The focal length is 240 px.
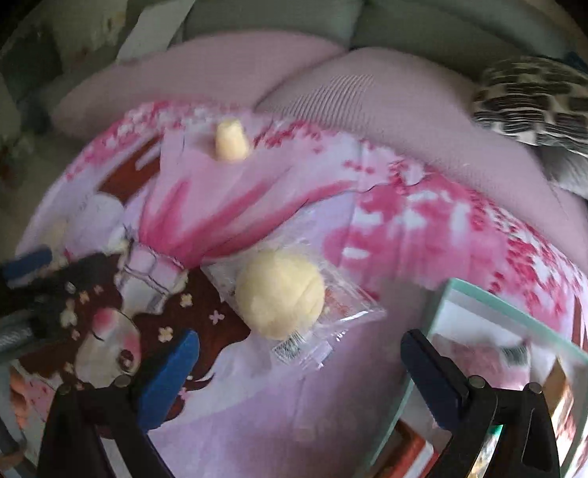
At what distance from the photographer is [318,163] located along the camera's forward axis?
0.741 ft

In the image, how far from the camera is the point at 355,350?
144 millimetres

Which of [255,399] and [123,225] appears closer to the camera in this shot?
[255,399]

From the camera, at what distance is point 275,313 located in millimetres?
124

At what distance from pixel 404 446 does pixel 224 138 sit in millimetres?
285

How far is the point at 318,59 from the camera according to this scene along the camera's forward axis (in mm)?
490

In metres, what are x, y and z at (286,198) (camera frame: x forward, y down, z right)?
(0.206, -0.035, -0.006)

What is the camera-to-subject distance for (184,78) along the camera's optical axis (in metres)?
0.41

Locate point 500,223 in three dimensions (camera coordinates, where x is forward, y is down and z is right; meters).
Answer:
(0.189, -0.022, 0.219)

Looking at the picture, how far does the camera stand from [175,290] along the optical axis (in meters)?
0.17

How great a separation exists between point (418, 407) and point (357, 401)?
0.146ft

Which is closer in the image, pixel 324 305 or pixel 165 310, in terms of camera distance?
pixel 324 305

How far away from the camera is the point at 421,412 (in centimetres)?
11.6

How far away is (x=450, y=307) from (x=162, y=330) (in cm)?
21.7

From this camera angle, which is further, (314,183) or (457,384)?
(314,183)

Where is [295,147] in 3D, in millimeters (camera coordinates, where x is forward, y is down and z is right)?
(239, -94, 1)

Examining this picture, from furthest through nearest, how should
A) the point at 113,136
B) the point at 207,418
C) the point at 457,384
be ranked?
the point at 113,136 > the point at 207,418 > the point at 457,384

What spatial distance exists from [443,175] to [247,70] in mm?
428

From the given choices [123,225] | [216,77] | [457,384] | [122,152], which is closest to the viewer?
[457,384]

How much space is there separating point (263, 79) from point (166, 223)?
1.211ft

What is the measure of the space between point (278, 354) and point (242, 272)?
0.169 feet

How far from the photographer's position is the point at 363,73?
0.36 m

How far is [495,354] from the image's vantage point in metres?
0.10
